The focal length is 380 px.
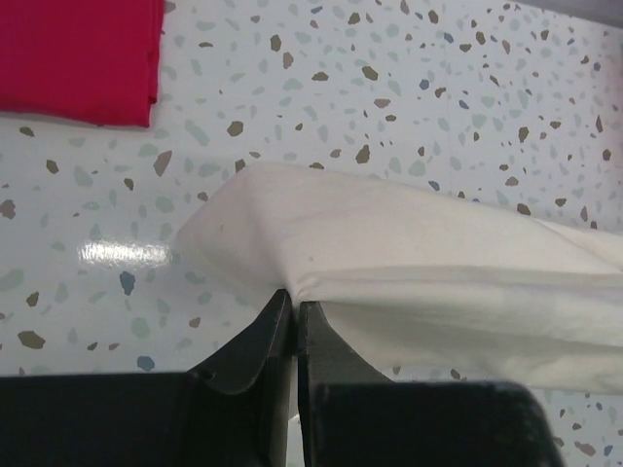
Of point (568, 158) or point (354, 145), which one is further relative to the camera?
point (568, 158)

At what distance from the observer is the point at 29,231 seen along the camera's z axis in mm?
324

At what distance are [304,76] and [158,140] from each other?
17.1cm

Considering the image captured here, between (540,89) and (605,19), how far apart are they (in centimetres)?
18.9

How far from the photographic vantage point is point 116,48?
34.7cm

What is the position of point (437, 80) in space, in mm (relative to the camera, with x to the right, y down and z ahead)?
(147, -193, 464)

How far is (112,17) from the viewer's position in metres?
0.350

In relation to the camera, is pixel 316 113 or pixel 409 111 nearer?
pixel 316 113

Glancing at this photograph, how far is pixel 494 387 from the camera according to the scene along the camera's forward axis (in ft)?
0.109

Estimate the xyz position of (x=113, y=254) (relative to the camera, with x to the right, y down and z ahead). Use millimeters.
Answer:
(-184, 16, 338)

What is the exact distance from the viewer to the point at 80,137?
1.137ft

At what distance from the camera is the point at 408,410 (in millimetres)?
32

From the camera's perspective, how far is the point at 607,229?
499mm

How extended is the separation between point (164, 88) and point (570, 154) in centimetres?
51.0

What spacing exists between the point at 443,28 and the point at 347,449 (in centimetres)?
55.4

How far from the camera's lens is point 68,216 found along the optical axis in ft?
1.094

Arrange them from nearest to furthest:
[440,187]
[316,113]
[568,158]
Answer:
[316,113] → [440,187] → [568,158]

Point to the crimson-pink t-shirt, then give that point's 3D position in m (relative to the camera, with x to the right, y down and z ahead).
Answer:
(78, 58), at (-0.215, -0.160, 0.337)
